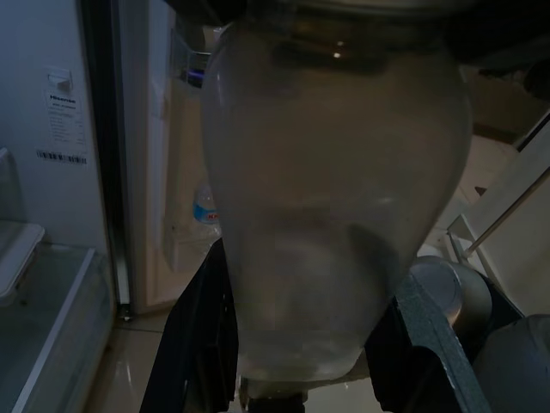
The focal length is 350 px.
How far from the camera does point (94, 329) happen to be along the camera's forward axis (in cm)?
67.9

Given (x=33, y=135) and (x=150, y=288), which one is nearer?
(x=33, y=135)

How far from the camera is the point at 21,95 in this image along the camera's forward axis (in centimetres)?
44.1

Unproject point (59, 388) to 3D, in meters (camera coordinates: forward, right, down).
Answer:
(0.561, -0.360, 0.304)

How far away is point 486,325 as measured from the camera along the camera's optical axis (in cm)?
30.9

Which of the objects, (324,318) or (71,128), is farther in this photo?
(71,128)

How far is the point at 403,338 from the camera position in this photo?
68 millimetres

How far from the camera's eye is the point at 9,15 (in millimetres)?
388

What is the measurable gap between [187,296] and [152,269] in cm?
66.1

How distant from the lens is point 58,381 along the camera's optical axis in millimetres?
554

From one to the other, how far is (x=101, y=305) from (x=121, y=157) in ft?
1.182

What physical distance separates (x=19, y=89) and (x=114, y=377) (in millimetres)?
607

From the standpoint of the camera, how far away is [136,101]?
461mm

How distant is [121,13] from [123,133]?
15.7cm

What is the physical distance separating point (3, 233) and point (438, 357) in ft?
2.201

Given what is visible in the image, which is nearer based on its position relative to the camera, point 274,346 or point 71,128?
point 274,346

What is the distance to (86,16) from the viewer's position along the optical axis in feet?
1.310

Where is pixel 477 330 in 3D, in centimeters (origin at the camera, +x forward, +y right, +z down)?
(30.9, 18.4, 11.4)

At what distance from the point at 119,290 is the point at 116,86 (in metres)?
0.467

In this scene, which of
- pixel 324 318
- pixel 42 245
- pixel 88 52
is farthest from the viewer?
pixel 42 245

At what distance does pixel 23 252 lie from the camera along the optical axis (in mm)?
537

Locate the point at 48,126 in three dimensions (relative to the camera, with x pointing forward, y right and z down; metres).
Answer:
(0.469, -0.315, -0.111)

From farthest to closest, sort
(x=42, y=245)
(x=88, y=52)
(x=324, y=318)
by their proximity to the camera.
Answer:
1. (x=42, y=245)
2. (x=88, y=52)
3. (x=324, y=318)
